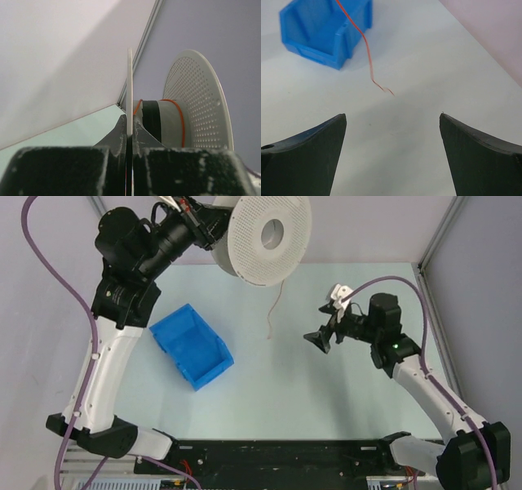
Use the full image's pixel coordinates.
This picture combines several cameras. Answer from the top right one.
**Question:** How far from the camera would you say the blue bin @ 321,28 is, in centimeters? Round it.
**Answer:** About 50 cm

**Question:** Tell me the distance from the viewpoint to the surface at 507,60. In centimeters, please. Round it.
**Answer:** About 50 cm

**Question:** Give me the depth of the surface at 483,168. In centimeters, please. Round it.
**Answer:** About 8 cm

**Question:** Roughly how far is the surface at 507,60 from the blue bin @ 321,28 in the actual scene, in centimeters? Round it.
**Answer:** About 59 cm

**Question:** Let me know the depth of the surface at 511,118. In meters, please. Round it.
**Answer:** About 0.43 m

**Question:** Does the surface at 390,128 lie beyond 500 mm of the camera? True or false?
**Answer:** False

